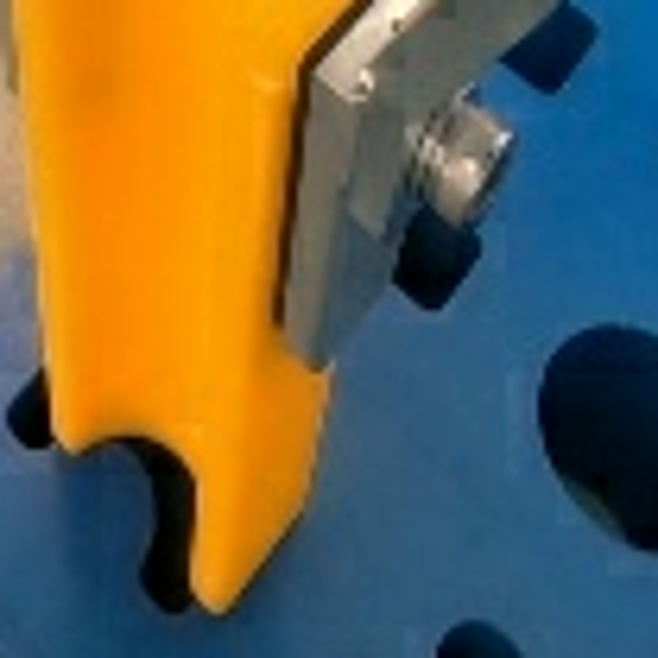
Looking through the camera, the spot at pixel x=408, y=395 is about 21.9 cm away.
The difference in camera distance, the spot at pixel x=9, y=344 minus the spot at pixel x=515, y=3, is 9.9 cm.
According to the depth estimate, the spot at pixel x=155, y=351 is 17.4 cm from the camera.
